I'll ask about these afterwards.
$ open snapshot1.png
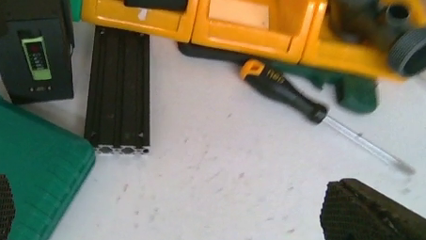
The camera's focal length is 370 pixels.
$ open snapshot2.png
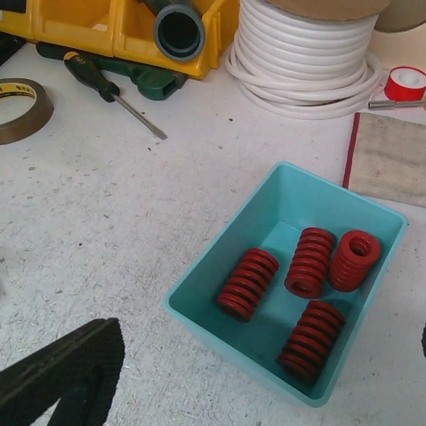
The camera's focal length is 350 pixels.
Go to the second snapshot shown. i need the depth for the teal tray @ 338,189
0.263 m from the camera.
